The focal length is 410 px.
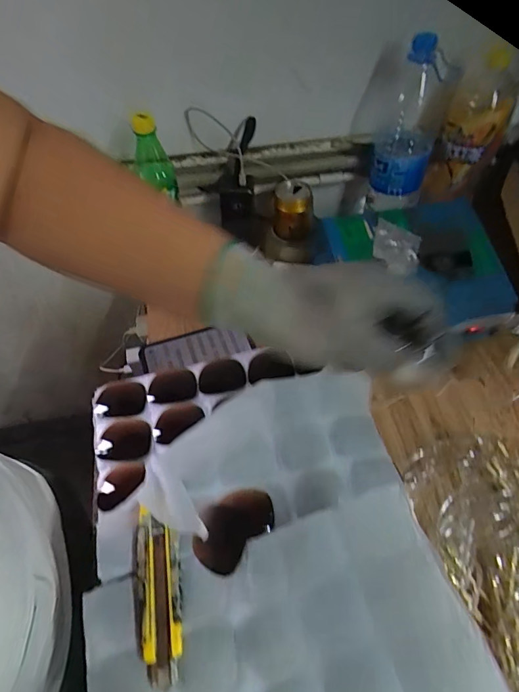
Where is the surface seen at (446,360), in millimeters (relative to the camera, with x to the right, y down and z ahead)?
(123, 10, 266)

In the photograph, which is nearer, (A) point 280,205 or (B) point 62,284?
(A) point 280,205

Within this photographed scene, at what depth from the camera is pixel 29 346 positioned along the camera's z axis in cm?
94.2

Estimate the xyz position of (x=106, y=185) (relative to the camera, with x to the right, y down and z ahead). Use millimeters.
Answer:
(-104, -109, 275)

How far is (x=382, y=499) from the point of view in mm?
314

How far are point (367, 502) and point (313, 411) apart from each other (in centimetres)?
14.0

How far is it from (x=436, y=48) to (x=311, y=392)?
505mm

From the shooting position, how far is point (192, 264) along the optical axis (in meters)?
0.280

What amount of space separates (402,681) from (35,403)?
1100 millimetres

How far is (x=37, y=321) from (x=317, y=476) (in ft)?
2.411

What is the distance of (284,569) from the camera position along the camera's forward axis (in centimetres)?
34.3

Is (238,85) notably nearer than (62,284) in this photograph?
Yes

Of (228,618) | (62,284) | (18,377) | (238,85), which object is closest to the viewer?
(228,618)

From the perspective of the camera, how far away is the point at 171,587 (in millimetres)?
335

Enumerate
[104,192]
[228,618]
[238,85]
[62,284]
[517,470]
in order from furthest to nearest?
[62,284] > [238,85] > [517,470] > [228,618] > [104,192]

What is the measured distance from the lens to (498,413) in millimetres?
554

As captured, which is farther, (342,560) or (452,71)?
(452,71)

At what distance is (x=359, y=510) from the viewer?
322 mm

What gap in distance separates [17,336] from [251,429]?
731mm

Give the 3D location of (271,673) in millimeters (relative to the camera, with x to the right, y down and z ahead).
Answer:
(9, 251, 311)

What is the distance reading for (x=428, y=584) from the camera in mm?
298

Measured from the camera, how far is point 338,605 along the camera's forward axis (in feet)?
1.050

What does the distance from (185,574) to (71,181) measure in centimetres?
32.7
